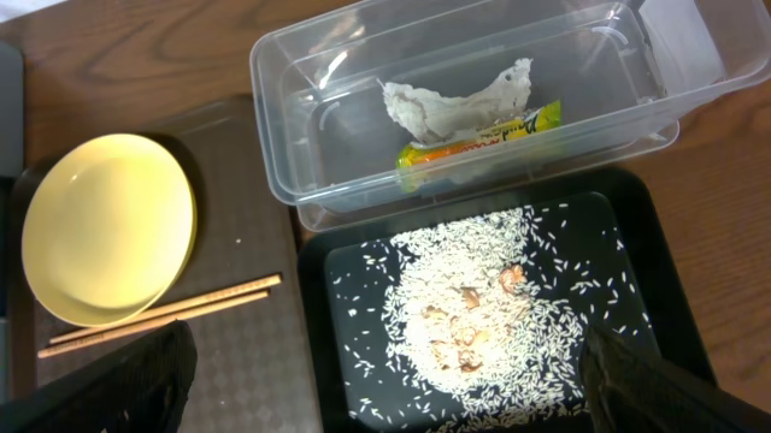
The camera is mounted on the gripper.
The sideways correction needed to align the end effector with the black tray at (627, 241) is 0.192 m right.
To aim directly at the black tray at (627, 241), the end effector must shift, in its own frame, down.
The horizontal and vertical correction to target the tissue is 0.058 m right and 0.020 m up.
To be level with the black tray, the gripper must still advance 0.200 m.
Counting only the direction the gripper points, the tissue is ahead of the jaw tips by 0.273 m.
